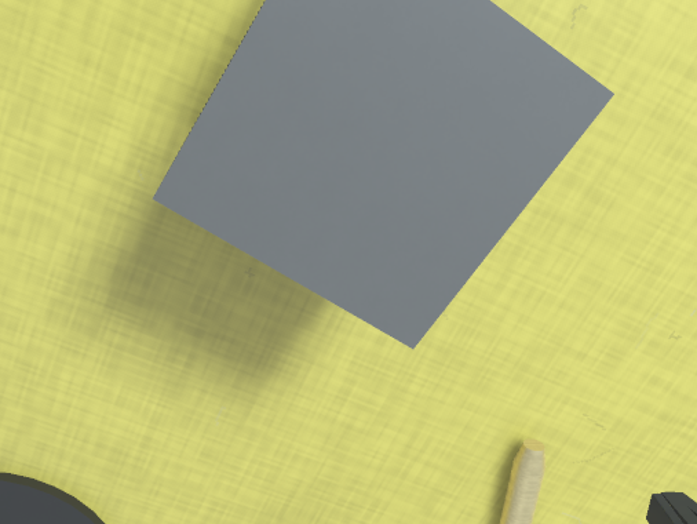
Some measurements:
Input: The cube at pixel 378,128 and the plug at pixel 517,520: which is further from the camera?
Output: the plug
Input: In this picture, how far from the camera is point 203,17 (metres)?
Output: 0.171 m
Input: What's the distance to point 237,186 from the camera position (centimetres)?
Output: 12.6 cm
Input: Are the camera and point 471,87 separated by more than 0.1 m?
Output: yep
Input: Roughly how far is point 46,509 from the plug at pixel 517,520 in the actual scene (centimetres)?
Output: 15.1 cm
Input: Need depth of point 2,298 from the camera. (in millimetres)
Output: 191 mm
